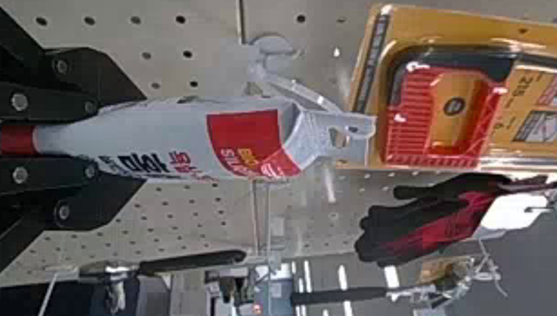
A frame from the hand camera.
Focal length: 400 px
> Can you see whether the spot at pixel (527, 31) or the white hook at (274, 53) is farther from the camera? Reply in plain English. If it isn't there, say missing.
The white hook at (274, 53) sits farther back.
